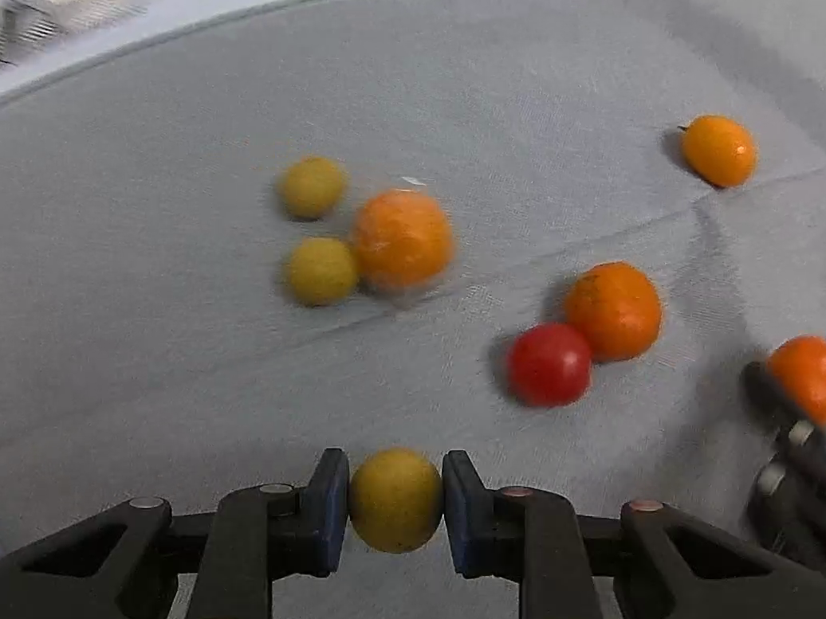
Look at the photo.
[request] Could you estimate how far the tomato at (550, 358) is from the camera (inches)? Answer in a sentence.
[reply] The range from the camera to the tomato at (550, 358) is 7.9 in.
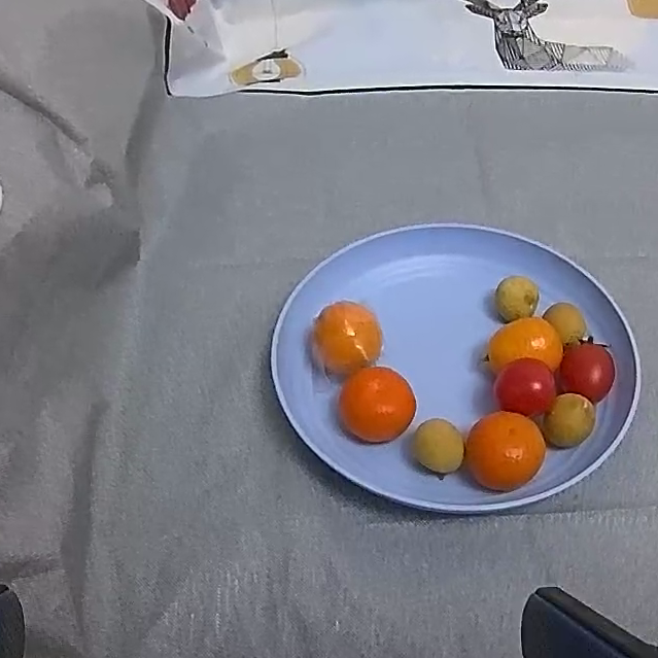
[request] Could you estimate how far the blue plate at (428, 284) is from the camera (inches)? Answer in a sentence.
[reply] The range from the camera to the blue plate at (428, 284) is 17.4 in.
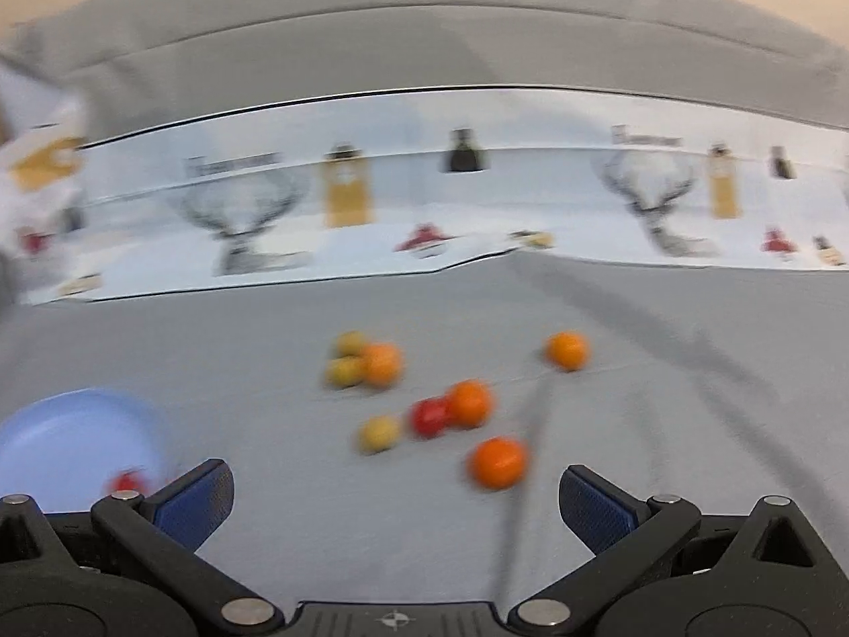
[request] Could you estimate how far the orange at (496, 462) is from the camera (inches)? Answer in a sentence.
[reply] The range from the camera to the orange at (496, 462) is 13.3 in.
